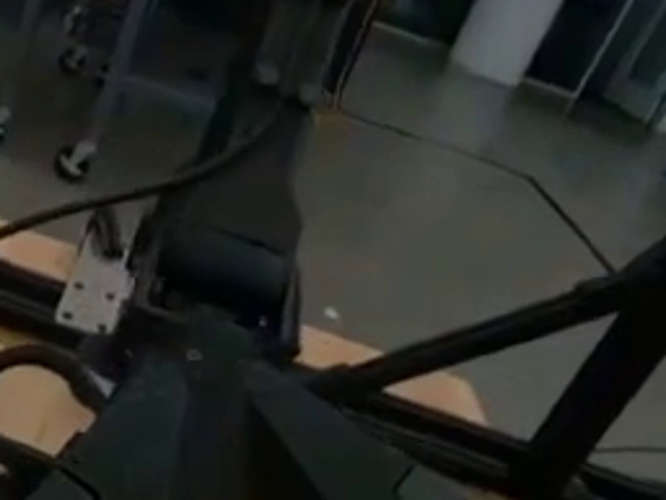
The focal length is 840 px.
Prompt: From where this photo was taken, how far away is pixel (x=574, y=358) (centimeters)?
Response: 322 cm

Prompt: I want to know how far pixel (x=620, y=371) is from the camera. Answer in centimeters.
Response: 73 cm

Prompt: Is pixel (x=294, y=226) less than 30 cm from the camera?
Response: no

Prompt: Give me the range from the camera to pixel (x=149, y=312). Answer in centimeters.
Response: 41 cm

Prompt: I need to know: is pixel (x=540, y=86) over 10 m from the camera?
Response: no

